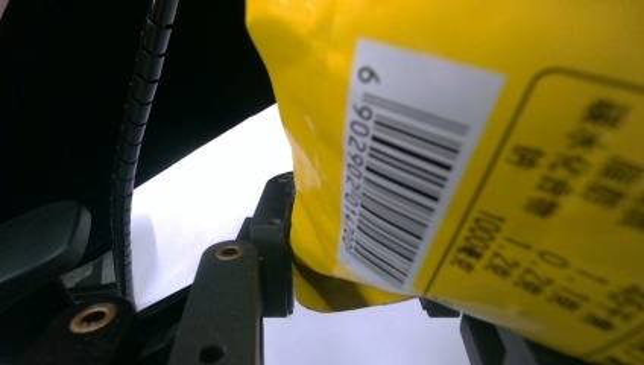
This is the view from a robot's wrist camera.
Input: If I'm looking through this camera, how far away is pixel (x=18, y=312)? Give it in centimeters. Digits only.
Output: 27.1
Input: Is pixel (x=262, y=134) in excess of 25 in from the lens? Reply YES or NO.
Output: NO
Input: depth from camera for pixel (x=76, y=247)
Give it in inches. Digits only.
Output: 10.7
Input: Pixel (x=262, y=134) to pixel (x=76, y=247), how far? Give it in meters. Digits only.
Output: 0.202
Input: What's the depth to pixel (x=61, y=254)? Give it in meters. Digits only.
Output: 0.259
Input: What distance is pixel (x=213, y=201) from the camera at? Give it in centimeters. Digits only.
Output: 33.0
